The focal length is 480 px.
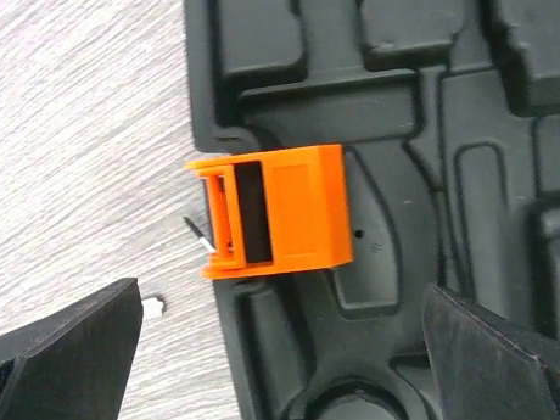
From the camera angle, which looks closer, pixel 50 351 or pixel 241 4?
pixel 50 351

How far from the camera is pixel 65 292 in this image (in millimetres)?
275

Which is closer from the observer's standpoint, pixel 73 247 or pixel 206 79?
pixel 206 79

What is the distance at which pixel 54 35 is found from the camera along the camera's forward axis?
262 millimetres

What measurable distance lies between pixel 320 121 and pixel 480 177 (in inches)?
2.29

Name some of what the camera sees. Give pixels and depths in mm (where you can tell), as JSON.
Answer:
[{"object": "orange latch", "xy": [275, 224]}, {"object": "case", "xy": [470, 124], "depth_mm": 163}]

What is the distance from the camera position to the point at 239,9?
0.162 m

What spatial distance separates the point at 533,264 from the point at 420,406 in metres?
0.064

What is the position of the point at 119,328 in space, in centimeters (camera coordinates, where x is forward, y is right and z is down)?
(12.9, -4.3, 3.2)

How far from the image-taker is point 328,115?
17.0 centimetres

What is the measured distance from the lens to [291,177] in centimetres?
14.2

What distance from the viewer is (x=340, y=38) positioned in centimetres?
16.5

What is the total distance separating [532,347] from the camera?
0.295 ft

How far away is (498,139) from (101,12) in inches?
7.95

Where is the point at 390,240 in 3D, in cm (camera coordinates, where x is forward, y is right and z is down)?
(16.3, 3.8, 1.1)

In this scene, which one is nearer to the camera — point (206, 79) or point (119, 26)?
point (206, 79)

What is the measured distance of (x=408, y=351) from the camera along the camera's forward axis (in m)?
0.168
